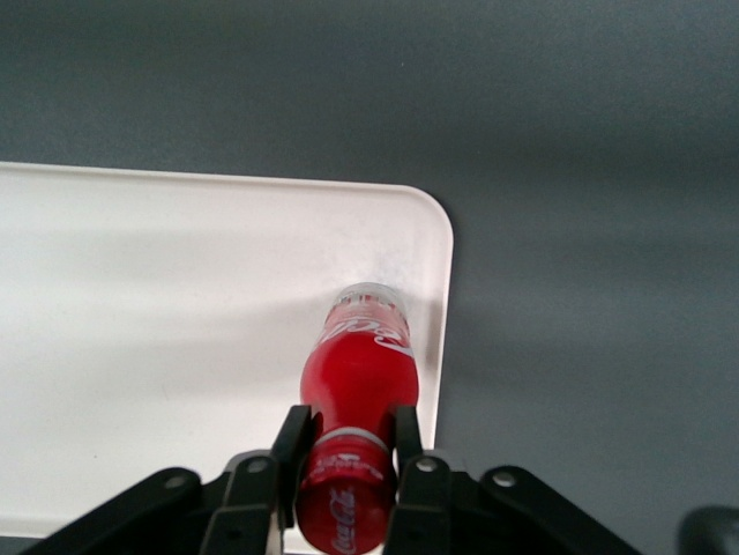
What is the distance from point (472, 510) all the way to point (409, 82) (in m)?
0.240

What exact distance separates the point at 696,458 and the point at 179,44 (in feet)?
1.464

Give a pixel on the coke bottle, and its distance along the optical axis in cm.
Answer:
[359,380], 16.4 cm

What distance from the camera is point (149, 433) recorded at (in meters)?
0.315

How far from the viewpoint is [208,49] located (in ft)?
0.868

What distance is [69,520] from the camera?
330 millimetres

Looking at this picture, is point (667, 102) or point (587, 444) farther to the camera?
point (587, 444)

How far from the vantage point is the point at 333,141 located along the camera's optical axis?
27.5cm

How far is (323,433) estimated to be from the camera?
13.7cm

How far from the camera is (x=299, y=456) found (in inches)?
5.09

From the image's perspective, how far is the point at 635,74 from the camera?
0.267 m

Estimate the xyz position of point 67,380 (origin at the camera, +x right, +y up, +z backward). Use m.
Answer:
(-0.215, -0.072, -0.308)

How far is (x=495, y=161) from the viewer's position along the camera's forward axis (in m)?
0.277

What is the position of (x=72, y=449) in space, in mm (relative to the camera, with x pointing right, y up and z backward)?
(-219, -124, -319)

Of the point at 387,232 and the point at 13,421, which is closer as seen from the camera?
the point at 387,232

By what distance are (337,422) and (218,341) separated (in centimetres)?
18.2

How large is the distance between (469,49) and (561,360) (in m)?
0.210
